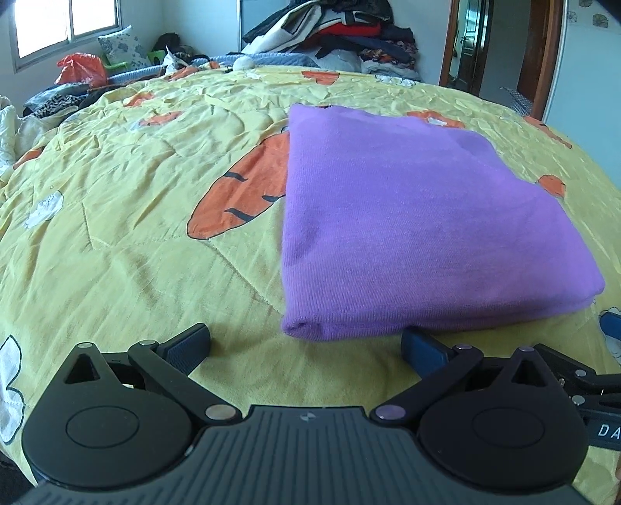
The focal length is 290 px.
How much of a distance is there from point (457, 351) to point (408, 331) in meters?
0.041

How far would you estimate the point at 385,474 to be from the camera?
4.1 cm

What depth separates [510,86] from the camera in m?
2.598

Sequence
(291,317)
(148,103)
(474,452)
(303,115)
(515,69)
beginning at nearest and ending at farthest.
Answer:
(474,452)
(291,317)
(303,115)
(148,103)
(515,69)

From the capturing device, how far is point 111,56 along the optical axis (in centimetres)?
144.5

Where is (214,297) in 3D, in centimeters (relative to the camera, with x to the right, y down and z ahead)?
(-5.4, 2.2, 16.3)

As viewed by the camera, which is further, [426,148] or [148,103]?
[148,103]

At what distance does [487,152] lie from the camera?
0.914ft

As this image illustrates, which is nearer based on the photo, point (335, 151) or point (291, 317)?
point (291, 317)

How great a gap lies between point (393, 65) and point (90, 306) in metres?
2.131

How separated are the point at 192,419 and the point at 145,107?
55.8 cm

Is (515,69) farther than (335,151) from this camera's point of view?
Yes

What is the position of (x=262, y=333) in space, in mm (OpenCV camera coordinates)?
(-23, 38, 148)

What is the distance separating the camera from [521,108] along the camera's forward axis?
3.949 ft

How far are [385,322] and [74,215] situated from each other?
0.290 m

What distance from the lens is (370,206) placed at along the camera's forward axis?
0.631 ft

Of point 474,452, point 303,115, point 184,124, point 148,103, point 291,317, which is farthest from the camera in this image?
point 148,103

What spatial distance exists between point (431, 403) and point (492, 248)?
15.3 cm

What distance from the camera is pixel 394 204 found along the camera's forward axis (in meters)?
0.193

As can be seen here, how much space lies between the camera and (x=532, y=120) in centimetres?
52.6

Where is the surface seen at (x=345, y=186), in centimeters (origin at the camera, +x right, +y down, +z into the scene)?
(2.8, -5.2, 19.9)

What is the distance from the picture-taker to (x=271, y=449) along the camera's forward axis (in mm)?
49

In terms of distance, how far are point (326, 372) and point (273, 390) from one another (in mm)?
27
